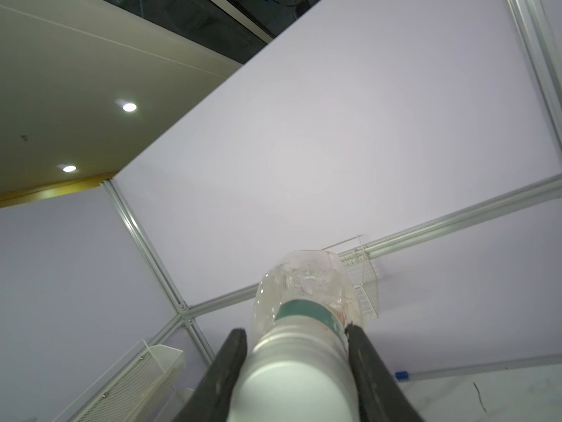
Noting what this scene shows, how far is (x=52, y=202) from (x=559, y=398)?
1370mm

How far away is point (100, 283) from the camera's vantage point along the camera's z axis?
31.09 inches

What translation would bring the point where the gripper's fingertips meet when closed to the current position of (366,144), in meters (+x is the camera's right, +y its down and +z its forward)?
(0.204, -0.199, 0.465)

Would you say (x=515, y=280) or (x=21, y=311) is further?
(x=21, y=311)

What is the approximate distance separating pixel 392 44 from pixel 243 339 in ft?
1.973

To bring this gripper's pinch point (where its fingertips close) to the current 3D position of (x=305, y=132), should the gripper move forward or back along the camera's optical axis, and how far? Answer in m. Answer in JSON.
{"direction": "forward", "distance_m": 0.507}

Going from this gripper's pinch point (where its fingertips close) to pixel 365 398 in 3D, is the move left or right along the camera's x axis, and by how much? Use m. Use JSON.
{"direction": "right", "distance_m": 0.021}

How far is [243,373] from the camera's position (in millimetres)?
76

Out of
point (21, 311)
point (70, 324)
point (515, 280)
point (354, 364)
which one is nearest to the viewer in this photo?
point (354, 364)

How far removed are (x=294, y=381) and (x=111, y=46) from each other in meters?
2.215

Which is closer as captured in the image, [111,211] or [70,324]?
[70,324]

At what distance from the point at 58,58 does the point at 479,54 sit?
2195 mm

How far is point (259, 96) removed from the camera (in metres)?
0.617

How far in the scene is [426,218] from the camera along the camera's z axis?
560 mm

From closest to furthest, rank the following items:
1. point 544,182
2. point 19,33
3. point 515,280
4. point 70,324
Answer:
point 544,182 → point 515,280 → point 70,324 → point 19,33

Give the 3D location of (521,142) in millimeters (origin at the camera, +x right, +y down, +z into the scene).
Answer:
(498, -133, 458)

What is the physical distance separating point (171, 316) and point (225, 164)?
0.607m

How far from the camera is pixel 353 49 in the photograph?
0.512 metres

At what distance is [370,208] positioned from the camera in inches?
23.63

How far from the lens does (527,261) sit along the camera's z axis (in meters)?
0.514

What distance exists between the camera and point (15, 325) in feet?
2.036

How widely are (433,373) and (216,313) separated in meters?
0.729

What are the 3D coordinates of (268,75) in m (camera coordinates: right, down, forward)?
(-0.031, -0.320, 0.593)

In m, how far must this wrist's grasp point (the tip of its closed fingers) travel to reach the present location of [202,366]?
1.065

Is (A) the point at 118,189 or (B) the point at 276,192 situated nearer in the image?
(B) the point at 276,192

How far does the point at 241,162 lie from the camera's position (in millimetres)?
691

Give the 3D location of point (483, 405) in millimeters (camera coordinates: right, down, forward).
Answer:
(470, 422, 533)
